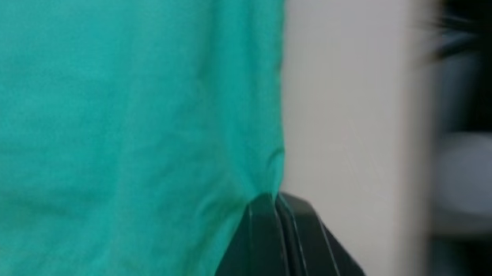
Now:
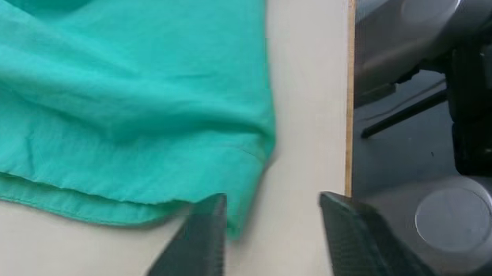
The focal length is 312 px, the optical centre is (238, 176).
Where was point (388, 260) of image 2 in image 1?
on the gripper
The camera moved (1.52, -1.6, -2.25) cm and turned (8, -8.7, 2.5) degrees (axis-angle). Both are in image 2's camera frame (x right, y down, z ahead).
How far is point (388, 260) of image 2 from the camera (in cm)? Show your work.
Match in image 1: it moves with the camera, so can't triangulate
Estimated depth ≈ 6.2 cm
